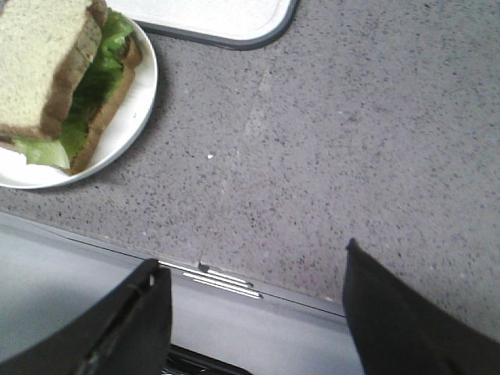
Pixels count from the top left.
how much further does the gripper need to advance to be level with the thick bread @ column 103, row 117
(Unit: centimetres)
21.8 cm more.
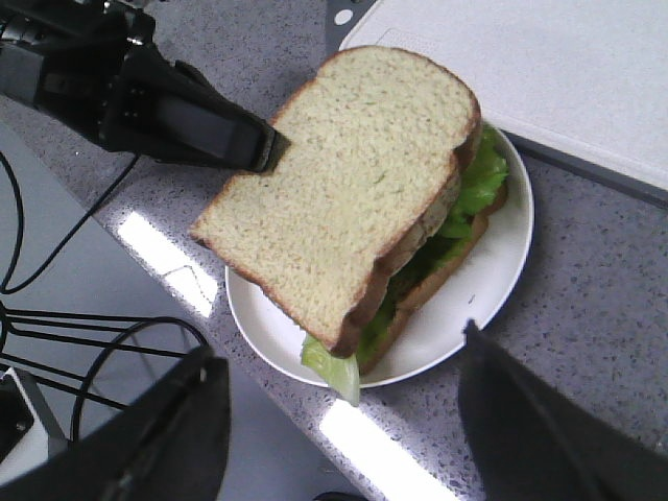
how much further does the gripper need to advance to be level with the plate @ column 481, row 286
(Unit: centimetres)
13.9 cm more.
